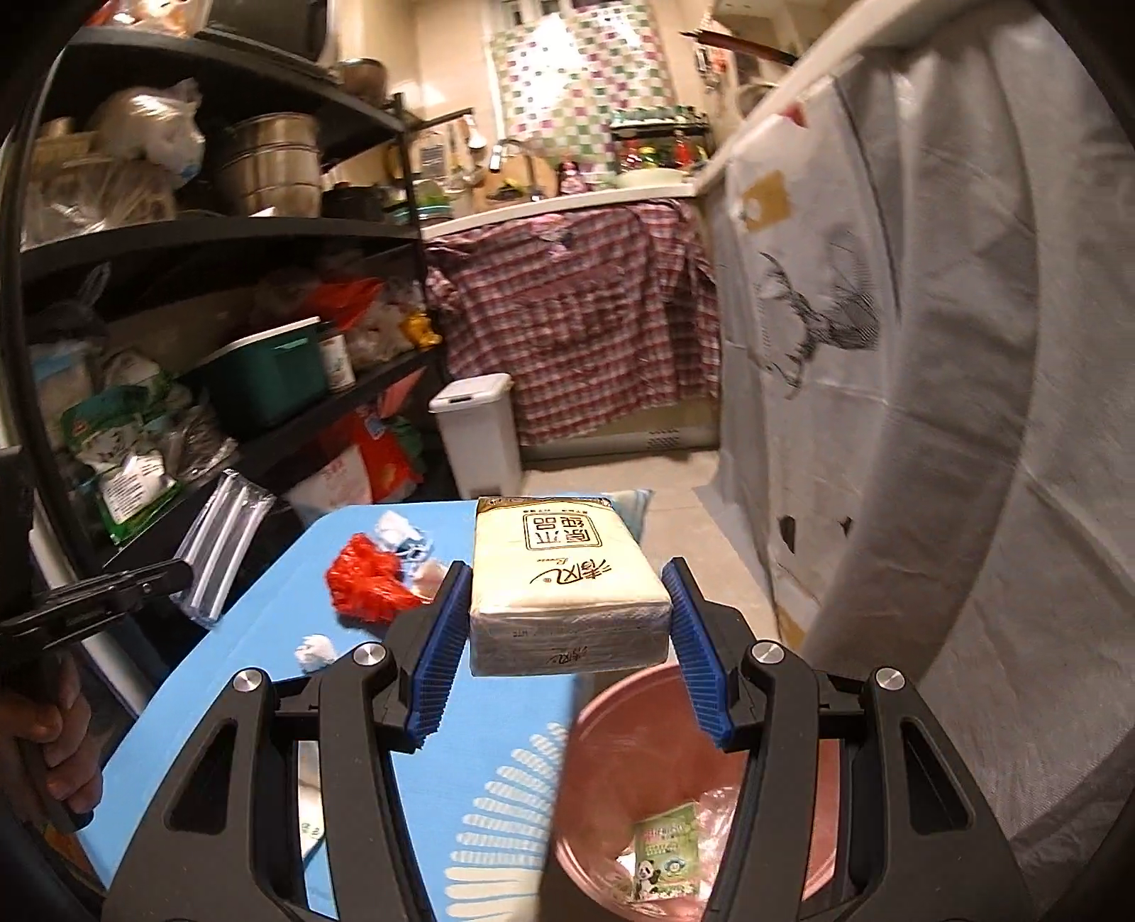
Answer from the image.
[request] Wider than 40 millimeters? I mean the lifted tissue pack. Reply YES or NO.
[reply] YES.
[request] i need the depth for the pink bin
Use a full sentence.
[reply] Looking through the camera, the pink bin is about 356 millimeters away.
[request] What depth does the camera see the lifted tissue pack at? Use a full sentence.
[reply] The scene depth at the lifted tissue pack is 111 millimeters.
